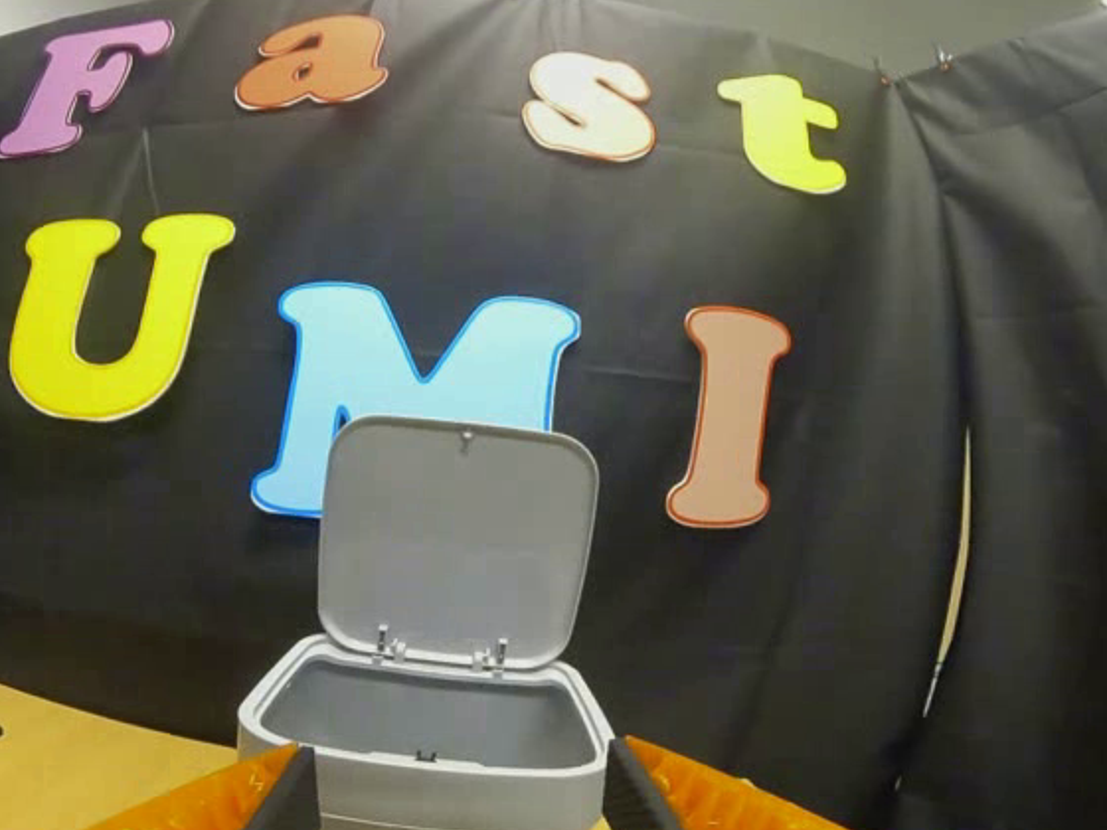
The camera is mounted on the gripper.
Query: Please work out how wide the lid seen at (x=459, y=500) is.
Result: Approximately 19.2 centimetres.
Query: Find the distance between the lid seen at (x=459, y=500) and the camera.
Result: The lid seen at (x=459, y=500) sits about 43.5 centimetres away.
